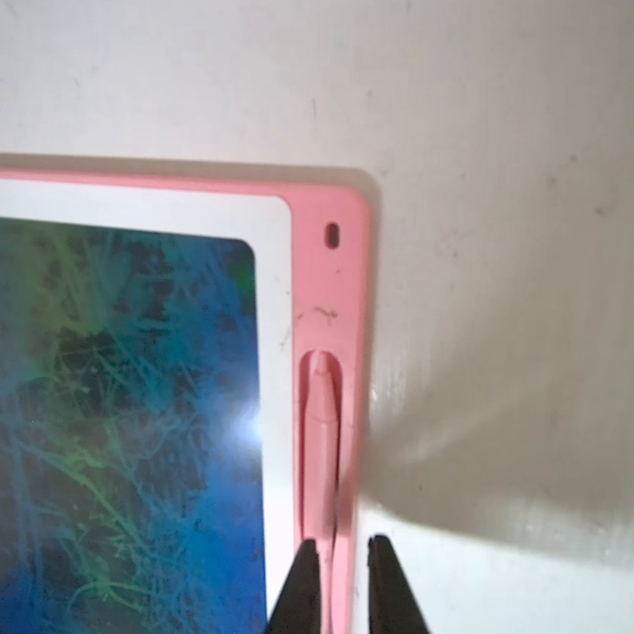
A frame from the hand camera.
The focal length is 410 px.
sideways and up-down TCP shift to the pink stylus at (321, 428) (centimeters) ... 0.4 left, 2.5 up
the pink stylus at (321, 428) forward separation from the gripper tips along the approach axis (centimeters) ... 1.4
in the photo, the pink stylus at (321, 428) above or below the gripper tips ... above
